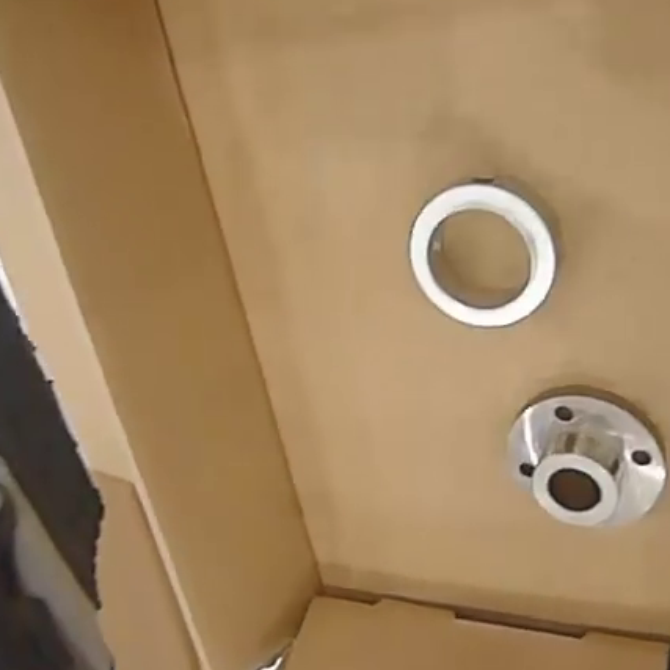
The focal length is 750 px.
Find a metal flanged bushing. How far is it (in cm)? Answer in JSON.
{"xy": [589, 460], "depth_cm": 25.2}
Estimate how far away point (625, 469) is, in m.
0.262
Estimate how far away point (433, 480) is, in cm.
31.0
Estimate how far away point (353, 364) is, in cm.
30.3
